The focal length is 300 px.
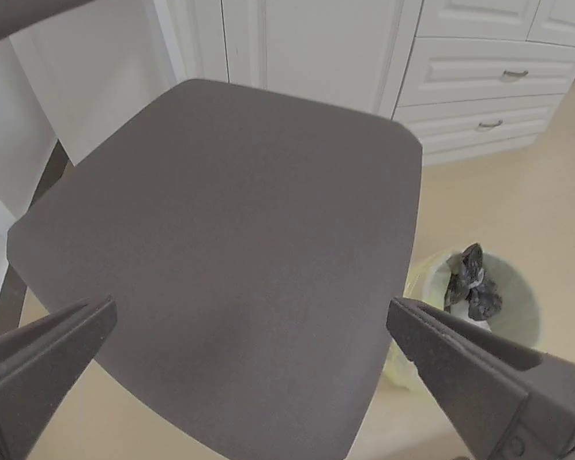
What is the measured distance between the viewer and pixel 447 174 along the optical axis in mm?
926

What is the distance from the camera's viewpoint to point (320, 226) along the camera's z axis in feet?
0.884

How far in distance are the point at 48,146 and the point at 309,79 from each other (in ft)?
2.661

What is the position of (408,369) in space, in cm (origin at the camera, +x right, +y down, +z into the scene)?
(18.4, 21.7, 44.1)

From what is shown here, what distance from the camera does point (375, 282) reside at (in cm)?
24.5

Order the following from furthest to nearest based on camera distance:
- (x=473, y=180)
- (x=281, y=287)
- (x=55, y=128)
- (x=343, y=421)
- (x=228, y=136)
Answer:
(x=473, y=180) > (x=55, y=128) > (x=228, y=136) > (x=281, y=287) > (x=343, y=421)

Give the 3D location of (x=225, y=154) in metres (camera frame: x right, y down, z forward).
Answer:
(-0.067, -0.081, 0.314)

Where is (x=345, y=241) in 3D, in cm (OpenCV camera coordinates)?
(5.0, 1.0, 26.3)

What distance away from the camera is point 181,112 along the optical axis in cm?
35.8

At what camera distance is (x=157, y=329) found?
0.699 ft

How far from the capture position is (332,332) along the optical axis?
0.728ft

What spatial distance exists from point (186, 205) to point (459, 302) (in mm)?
461

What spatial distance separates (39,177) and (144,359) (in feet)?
2.680

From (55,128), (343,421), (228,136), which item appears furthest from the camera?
(55,128)

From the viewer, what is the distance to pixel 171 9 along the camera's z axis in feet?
1.226

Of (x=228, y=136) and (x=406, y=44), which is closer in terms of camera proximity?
(x=228, y=136)

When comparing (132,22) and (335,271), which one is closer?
(335,271)

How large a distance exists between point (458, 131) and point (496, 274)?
1.672 feet

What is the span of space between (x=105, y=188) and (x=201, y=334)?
18.5cm

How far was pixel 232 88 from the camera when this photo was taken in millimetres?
394

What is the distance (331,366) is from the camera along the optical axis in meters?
0.209

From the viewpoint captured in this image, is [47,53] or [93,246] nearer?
[93,246]

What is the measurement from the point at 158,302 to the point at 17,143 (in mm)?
760
